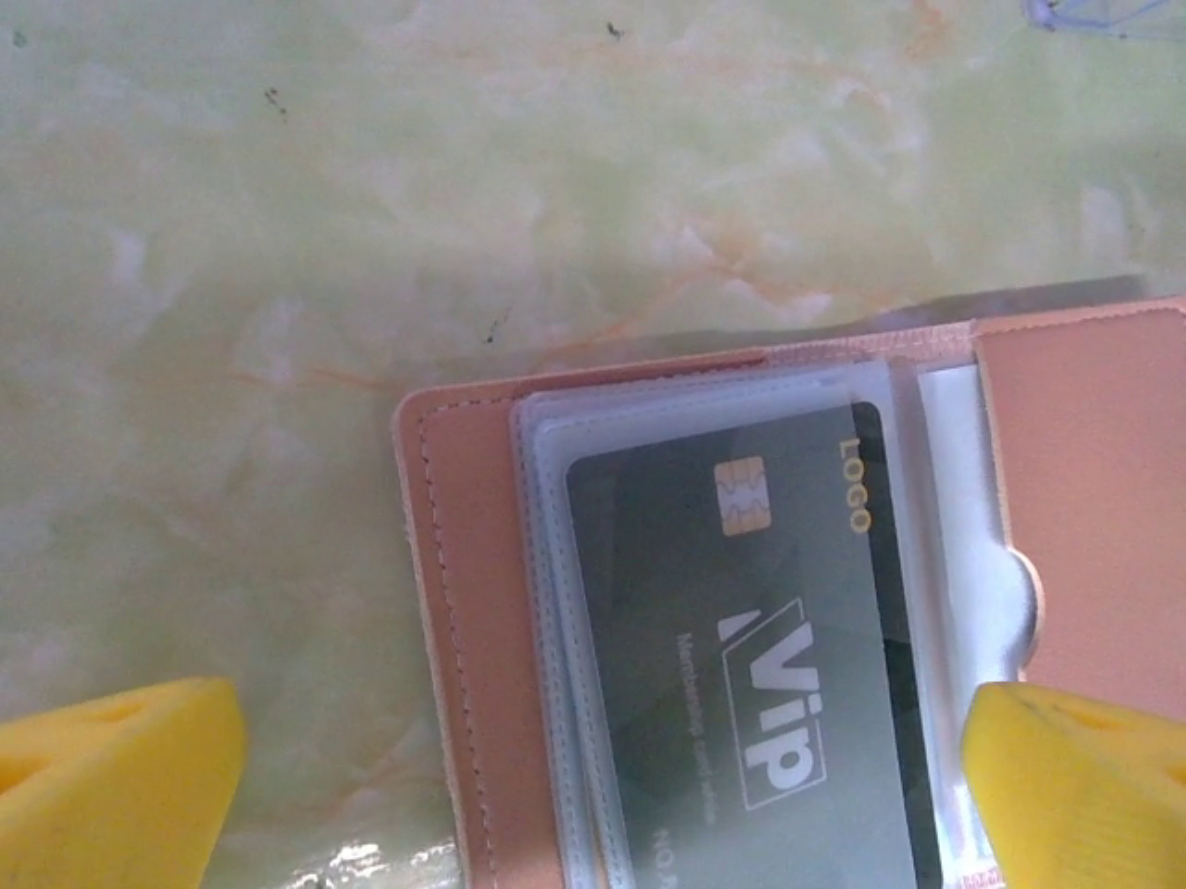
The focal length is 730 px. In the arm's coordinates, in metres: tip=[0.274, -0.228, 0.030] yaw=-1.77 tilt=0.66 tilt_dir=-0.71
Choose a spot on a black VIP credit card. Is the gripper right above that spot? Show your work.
Black VIP credit card: pixel (742, 630)
Going straight down, the gripper lands at: (585, 660)
Gap right in the picture ≈ 0.024 m
Gap up in the picture ≈ 0.003 m
Picture right, in the arm's axes = (cos(yaw), sin(yaw)) = (cos(-1.77), sin(-1.77)) = (-0.198, -0.980)
Picture up, in the arm's axes = (-sin(yaw), cos(yaw)) = (0.980, -0.198)
Move = gap right × picture right + gap up × picture up = 0.024 × (-0.198, -0.980) + 0.003 × (0.980, -0.198) = (-0.002, -0.024) m
New position = tip + move = (0.274, -0.228) + (-0.002, -0.024) = (0.272, -0.252) m
Length of the move = √((-0.002)² + (-0.024)²) = 0.024 m
Lined up (within 0.02 m)? 0.024 ≥ 0.02, so no
